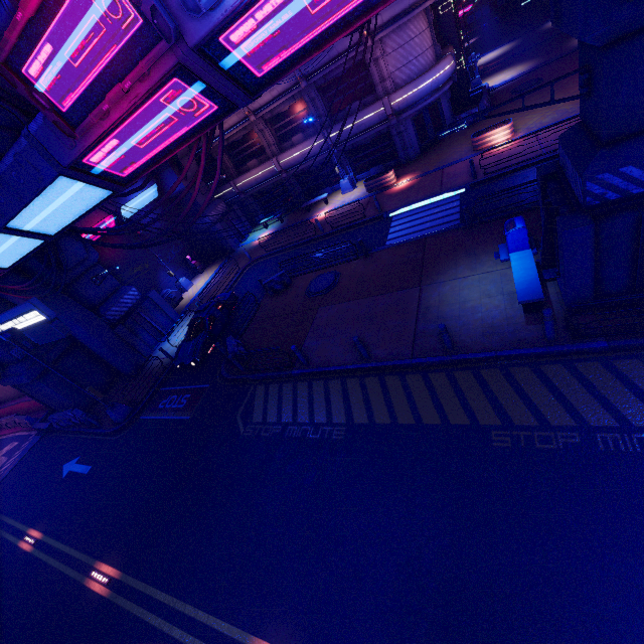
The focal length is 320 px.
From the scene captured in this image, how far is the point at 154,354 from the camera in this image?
21.5m

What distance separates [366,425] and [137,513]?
30.7 ft

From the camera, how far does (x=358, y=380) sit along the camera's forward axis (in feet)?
37.5

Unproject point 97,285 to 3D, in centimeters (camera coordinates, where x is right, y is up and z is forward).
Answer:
(-1422, 232, 2036)

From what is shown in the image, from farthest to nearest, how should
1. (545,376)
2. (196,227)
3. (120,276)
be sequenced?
(196,227), (120,276), (545,376)

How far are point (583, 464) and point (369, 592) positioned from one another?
5.28m

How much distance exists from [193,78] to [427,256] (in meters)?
11.2

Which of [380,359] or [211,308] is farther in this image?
[211,308]

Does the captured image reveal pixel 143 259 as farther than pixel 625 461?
Yes

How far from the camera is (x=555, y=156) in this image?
1555cm

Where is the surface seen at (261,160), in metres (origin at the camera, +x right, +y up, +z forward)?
(-5.33, 14.15, 28.20)

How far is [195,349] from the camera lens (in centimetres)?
1703

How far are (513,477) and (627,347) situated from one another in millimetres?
4362

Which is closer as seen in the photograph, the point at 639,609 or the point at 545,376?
the point at 639,609

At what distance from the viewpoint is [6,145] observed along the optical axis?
878 cm

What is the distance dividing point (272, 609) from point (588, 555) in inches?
265

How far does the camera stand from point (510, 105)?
22938 mm

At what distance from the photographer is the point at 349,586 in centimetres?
719

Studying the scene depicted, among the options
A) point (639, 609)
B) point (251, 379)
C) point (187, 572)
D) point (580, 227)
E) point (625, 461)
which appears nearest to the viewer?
point (639, 609)

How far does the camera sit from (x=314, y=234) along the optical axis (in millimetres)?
22984

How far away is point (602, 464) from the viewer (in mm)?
6613

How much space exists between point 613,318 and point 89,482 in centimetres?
2060

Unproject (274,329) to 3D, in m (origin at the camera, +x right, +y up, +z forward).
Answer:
(-2.43, -0.38, 16.36)
